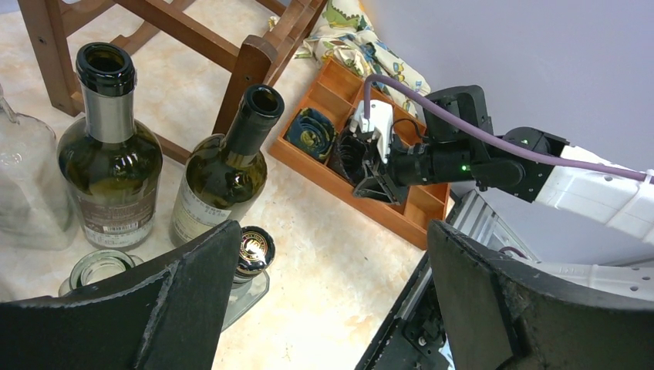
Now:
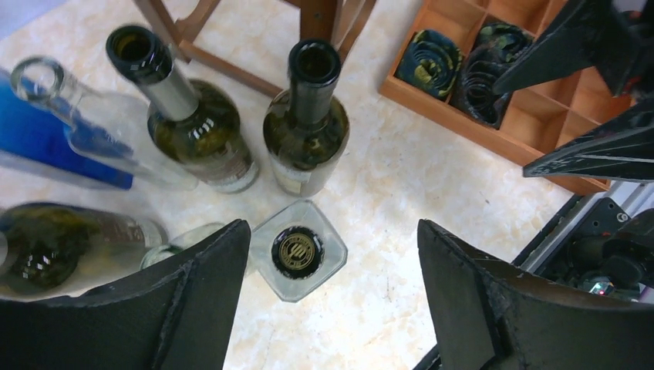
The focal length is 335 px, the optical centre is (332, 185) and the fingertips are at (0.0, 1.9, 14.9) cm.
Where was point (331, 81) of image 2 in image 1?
[275, 116]
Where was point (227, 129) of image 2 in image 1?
[151, 166]
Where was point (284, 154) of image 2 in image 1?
[207, 191]
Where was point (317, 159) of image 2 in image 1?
[236, 198]
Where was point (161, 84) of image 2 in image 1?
[114, 100]
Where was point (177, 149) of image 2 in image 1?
[92, 175]
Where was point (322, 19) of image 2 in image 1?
[251, 82]
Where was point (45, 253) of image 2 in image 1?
out of view
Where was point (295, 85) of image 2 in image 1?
[247, 116]
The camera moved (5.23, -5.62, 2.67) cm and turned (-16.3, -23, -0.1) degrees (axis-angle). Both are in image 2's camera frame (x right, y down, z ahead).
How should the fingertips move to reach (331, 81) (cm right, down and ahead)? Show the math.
In image 1: (275, 116)
Lens distortion: small
Corrected for the turn = (275, 116) rotated by (16.3, 23, 0.1) degrees = (414, 4)
Disparity in x = 414 - 331 = 83 px
Pixels from centre = 414 - 332 = 82 px
Depth = (focal length × move right - pixels from centre × move ahead) / disparity = (335 × 5.23 - 82 × 2.67) / 83 = (1752.05 - 218.94) / 83 = 1533.11 / 83 = 18.5 cm
Right of the camera = (x - centre x) × depth / focal length = (331 - 332) × 18.5 / 335 = -0.1 cm
Down from the camera = (y - centre y) × depth / focal length = (81 - 185) × 18.5 / 335 = -5.7 cm
From the fingertips = (right, down, depth) - fingertips = (-0.1, -5.7, 18.5) - (0.0, 1.9, 14.9) = (-0.1, -7.6, 3.6) cm
Between the fingers? no
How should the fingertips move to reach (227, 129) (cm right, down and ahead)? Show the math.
In image 1: (151, 166)
Lens distortion: small
Corrected for the turn = (151, 166) rotated by (16.3, 23, 0.1) degrees = (296, 73)
Disparity in x = 296 - 227 = 69 px
Pixels from centre = 296 - 332 = -36 px
Depth = (focal length × move right - pixels from centre × move ahead) / disparity = (335 × 5.23 - (-36) × 2.67) / 69 = (1752.05 - (-96.12)) / 69 = 1848.17 / 69 = 26.8 cm
Right of the camera = (x - centre x) × depth / focal length = (227 - 332) × 26.8 / 335 = -8.4 cm
Down from the camera = (y - centre y) × depth / focal length = (129 - 185) × 26.8 / 335 = -4.5 cm
From the fingertips = (right, down, depth) - fingertips = (-8.4, -4.5, 26.8) - (0.0, 1.9, 14.9) = (-8.4, -6.4, 11.9) cm
Between the fingers? no
